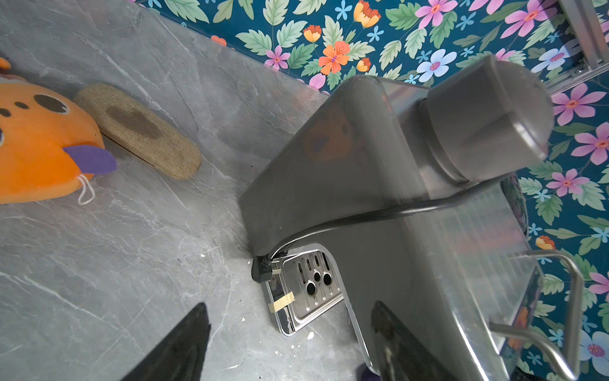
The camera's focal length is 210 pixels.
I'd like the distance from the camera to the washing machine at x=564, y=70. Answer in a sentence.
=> I can't answer that: there isn't a washing machine in the photo.
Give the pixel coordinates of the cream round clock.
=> I don't see a cream round clock.
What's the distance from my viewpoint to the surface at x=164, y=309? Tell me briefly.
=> Close to 26.4cm.
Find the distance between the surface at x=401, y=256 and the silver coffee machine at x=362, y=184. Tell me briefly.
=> Looks like 4.8cm.
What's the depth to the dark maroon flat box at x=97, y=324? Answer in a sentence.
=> I can't find the dark maroon flat box in this picture.
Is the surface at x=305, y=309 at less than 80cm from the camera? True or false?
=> True
